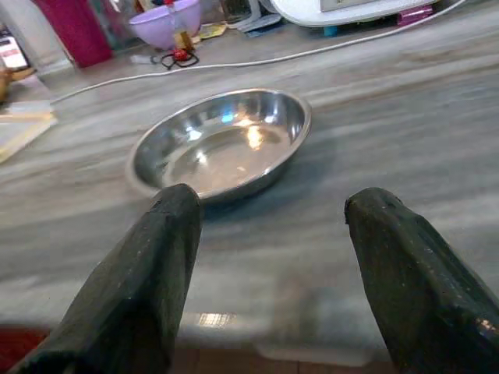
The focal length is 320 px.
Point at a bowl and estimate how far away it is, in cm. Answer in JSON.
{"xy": [221, 145], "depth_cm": 26.3}
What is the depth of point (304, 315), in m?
0.135
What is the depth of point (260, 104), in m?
0.268
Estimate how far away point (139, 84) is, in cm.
46.4
